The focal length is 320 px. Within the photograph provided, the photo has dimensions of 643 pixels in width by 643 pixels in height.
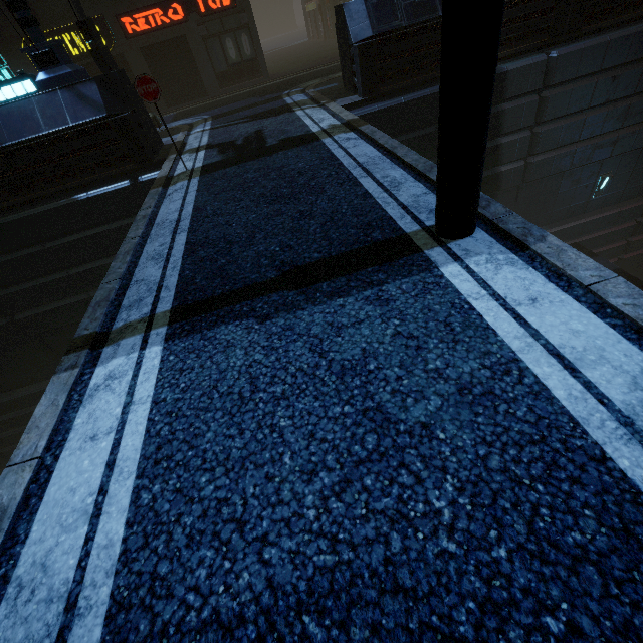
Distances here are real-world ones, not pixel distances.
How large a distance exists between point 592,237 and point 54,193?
64.0 feet

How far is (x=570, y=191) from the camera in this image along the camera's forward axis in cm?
1219

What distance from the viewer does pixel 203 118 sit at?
12.5m

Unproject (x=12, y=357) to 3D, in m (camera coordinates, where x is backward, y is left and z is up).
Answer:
(-11.72, 11.26, -1.30)

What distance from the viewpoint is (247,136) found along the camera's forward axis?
8.74 meters

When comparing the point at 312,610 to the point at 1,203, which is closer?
the point at 312,610

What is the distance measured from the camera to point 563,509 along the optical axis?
1585 mm

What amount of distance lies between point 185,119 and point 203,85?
5.10 m

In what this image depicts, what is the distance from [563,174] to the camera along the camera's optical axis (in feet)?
38.2

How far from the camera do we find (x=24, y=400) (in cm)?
1288

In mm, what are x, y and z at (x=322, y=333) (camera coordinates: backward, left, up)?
(-2807, -4, -101)

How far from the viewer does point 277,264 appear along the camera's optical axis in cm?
375

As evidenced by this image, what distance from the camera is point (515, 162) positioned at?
35.6 feet

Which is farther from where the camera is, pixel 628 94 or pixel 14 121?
pixel 628 94

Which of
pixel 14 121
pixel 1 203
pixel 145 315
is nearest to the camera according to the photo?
pixel 145 315

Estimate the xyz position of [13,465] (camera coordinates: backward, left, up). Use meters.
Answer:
(-2.48, 2.38, -1.11)

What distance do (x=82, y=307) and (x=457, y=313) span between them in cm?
1227

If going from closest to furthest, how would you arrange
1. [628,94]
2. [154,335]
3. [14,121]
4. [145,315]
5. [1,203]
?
[154,335] < [145,315] < [14,121] < [1,203] < [628,94]

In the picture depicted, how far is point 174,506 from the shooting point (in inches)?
78.7

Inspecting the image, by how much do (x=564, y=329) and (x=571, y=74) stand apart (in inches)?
451

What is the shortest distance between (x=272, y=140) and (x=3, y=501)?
26.5 ft

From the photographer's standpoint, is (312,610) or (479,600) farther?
(312,610)

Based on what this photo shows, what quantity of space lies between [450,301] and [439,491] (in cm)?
155
